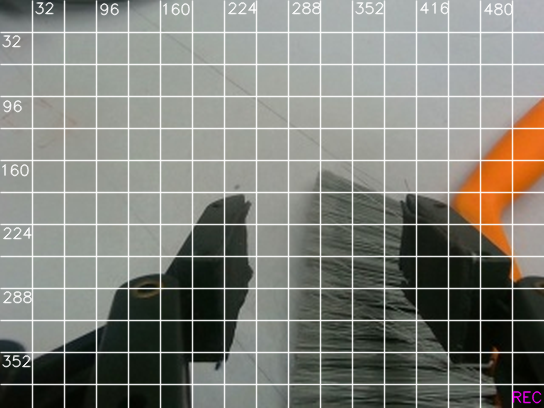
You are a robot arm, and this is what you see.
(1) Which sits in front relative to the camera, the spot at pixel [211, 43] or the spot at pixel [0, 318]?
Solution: spot at pixel [0, 318]
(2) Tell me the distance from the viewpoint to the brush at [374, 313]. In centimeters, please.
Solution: 14.1
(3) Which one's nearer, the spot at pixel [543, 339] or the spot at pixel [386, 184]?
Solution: spot at pixel [543, 339]
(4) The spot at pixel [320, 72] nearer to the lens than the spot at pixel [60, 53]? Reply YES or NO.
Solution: YES
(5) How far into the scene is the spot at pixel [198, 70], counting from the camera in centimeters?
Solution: 23.6
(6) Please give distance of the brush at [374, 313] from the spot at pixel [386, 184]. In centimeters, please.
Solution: 6.4
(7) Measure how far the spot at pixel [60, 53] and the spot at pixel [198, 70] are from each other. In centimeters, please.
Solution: 10.2
